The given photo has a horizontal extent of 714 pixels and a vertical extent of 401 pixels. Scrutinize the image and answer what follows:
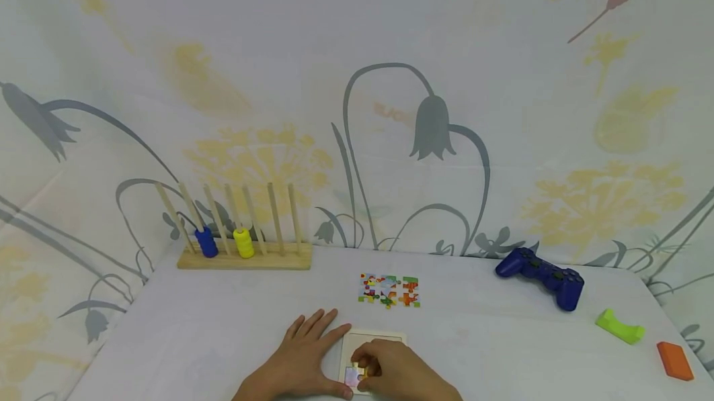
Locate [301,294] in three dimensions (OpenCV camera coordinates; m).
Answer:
(-0.107, 0.200, 0.611)

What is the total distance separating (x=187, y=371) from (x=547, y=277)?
0.652 meters

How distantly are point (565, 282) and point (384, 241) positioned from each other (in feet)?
1.144

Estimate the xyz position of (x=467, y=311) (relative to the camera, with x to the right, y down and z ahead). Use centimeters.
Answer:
(20.4, 22.8, 59.1)

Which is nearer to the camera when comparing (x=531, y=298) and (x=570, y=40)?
(x=570, y=40)

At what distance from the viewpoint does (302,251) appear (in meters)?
0.667

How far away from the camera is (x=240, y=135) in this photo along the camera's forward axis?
0.486 m

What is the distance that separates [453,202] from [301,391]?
1.341ft

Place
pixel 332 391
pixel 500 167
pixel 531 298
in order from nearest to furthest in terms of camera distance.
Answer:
1. pixel 332 391
2. pixel 500 167
3. pixel 531 298

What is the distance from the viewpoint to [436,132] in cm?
46.4

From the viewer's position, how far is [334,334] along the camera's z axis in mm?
535

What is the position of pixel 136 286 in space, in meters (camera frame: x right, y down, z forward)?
(-0.403, 0.175, 0.584)

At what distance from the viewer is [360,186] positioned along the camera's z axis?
570 millimetres

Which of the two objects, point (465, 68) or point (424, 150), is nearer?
point (465, 68)

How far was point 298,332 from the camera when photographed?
0.531m

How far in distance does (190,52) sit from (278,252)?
415 mm

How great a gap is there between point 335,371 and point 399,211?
0.316 meters

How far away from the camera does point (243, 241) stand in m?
0.620

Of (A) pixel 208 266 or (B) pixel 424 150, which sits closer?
(B) pixel 424 150

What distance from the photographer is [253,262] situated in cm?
65.5

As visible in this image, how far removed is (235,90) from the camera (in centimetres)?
42.9

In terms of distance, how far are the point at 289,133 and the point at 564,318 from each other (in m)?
0.601

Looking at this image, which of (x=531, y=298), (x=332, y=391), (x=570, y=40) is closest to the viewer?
(x=570, y=40)
